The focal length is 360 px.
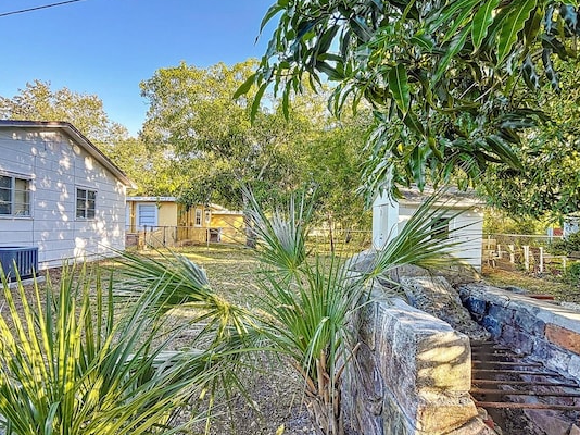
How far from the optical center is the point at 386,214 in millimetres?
10820

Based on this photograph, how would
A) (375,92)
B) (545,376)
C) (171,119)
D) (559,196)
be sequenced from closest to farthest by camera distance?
(375,92)
(545,376)
(559,196)
(171,119)

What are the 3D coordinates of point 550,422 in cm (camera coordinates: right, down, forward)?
(145, 115, 209)

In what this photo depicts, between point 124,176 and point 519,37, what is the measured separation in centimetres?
1247

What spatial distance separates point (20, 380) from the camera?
1.19 m

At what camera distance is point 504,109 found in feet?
6.93

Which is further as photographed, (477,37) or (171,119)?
(171,119)

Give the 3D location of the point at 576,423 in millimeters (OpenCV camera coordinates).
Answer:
(1460, 1050, 1907)

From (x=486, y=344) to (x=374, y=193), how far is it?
143 cm

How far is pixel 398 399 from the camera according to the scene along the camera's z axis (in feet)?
5.53

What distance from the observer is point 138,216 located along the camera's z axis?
58.5 feet

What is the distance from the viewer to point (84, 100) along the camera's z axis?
2360cm

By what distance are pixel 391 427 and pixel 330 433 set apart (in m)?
0.64

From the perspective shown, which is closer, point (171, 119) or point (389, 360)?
point (389, 360)

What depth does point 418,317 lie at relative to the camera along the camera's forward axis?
180cm

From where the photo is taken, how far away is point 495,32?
94 cm

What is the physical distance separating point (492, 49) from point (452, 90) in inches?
29.7

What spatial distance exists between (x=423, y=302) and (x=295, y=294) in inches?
57.5

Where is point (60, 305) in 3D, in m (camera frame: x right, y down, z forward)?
(-0.84, 0.32, 1.28)

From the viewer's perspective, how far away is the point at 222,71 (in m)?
14.2

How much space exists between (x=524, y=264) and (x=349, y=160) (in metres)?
5.82

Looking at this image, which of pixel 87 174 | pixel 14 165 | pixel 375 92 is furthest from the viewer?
pixel 87 174

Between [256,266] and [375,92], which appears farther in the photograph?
[256,266]
